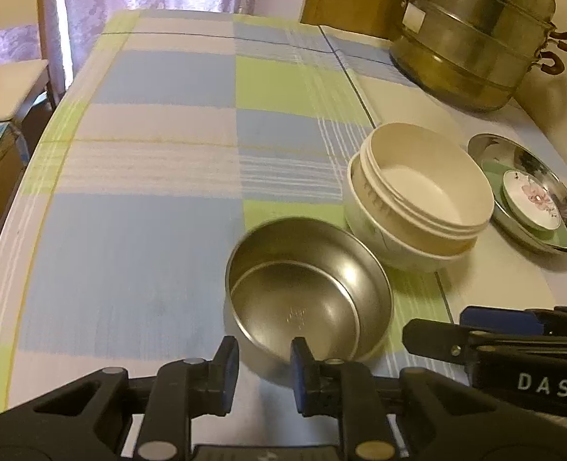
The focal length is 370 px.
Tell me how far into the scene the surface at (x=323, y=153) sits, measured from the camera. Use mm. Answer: About 401mm.
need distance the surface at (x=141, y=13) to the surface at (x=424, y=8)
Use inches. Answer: About 19.5in.
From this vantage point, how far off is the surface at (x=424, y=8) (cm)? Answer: About 48.7cm.
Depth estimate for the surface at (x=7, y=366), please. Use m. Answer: About 0.192m.
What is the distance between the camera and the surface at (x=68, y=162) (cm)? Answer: About 31.6cm.
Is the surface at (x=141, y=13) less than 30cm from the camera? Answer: No.
